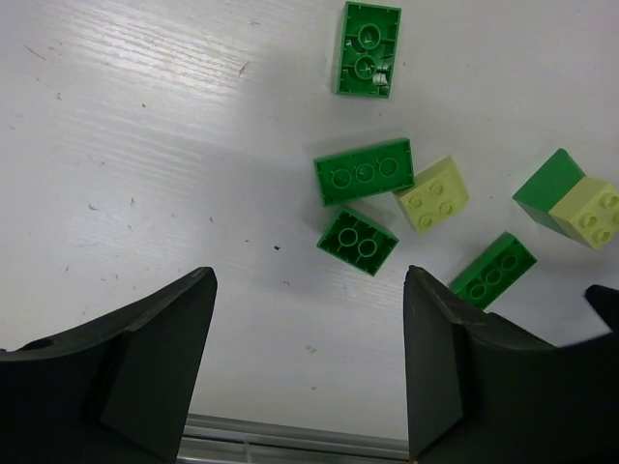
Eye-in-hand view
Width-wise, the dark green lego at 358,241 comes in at 45 millimetres.
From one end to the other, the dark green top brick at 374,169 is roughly 62 millimetres.
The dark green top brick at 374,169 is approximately 31 millimetres in width.
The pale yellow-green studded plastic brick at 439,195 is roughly 47 millimetres across.
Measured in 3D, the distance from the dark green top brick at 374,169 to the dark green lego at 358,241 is 49 millimetres.
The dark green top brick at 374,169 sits 249 millimetres from the camera.
